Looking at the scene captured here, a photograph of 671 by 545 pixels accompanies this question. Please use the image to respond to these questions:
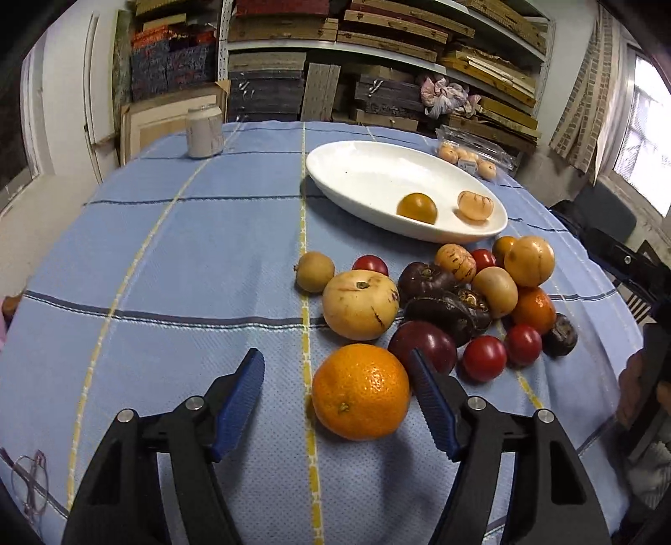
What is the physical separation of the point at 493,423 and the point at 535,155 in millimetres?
1940

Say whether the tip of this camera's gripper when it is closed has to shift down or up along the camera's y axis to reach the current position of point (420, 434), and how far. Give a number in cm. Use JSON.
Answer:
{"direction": "down", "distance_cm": 5.0}

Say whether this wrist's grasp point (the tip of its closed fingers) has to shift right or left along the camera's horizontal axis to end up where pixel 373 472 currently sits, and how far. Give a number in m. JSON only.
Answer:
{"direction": "right", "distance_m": 0.019}

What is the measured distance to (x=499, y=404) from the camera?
0.138 meters

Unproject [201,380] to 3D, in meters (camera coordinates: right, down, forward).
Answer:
(-0.079, 0.056, 0.128)

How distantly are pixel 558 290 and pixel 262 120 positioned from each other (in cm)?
140.7

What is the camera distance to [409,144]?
52.3 cm

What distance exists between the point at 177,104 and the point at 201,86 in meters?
0.148

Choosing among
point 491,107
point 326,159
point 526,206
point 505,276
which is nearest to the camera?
point 505,276

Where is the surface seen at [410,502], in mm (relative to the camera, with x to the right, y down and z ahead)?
(39, 114, 96)

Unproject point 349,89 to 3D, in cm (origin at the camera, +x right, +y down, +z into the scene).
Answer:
(7.0, -109.9, 113.9)

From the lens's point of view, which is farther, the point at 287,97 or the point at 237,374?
the point at 287,97

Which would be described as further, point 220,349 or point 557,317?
point 557,317

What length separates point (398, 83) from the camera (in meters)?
1.022

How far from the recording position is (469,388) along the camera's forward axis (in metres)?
0.145

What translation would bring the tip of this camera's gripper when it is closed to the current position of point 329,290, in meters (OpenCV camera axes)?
(-0.004, -0.032, 0.021)

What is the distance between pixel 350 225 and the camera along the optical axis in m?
0.248

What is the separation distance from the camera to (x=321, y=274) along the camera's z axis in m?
0.172

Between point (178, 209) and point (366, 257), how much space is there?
215mm

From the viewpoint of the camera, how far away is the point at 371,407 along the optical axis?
0.097 metres

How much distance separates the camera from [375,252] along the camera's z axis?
0.225 meters

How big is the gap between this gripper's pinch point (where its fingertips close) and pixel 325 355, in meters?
0.025

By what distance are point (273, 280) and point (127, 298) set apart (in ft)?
0.406

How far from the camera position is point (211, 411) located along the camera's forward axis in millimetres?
71

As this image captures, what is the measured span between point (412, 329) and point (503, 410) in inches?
3.79

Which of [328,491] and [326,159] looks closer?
[328,491]

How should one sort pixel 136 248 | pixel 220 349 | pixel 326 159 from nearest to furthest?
1. pixel 220 349
2. pixel 136 248
3. pixel 326 159
